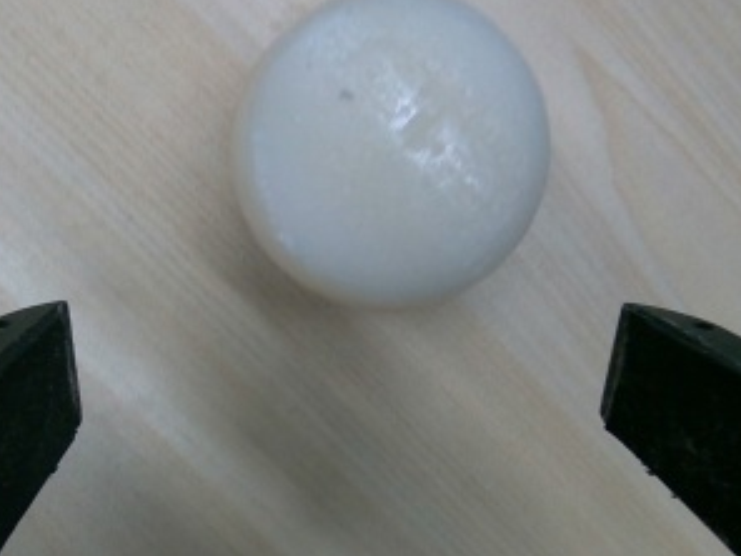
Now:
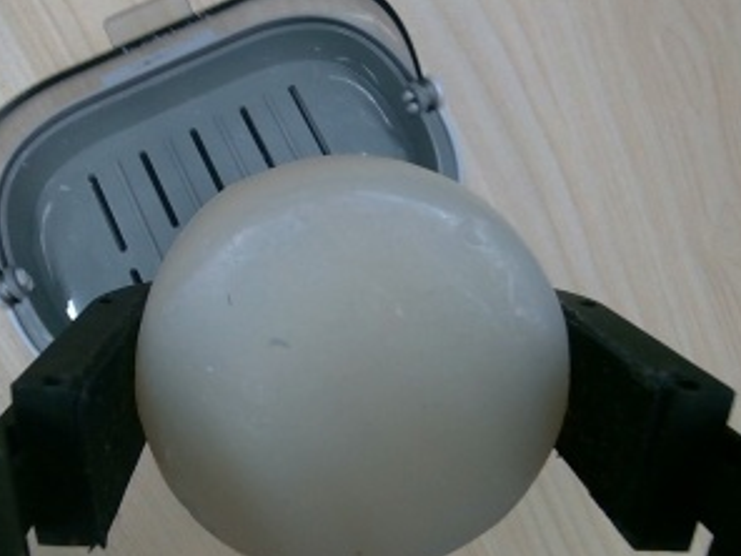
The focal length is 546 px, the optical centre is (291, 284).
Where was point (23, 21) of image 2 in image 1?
out of view
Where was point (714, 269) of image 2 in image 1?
out of view
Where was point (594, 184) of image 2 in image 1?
out of view
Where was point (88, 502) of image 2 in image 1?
on the gripper
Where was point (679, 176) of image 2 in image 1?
out of view
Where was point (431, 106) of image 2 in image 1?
out of view
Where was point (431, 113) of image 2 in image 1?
out of view
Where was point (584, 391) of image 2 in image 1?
on the gripper
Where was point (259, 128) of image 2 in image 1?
out of view
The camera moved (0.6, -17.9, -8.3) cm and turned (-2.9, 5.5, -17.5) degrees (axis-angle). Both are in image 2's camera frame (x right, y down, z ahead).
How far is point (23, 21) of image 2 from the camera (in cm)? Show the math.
Match in image 1: out of view, so can't triangulate
Depth ≈ 17.2 cm
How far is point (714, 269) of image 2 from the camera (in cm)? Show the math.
Match in image 1: out of view, so can't triangulate
Depth ≈ 22.9 cm
